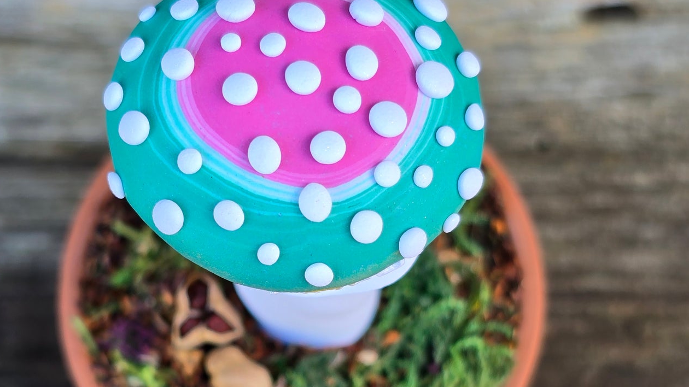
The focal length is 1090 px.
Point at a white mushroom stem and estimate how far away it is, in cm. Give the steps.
Position in the image: (320, 311)
Opposite edges: (257, 320), (414, 262)
Span in pixels = sqrt((414 - 257)^2 + (320 - 262)^2) = 167 px
Actual span ≈ 3.4 cm
Depth = focal length * actual span / span in pixels = 1090 * 3.4 / 167 = 22.2 cm
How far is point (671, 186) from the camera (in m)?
0.266
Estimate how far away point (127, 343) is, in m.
0.237
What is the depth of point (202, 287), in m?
0.239
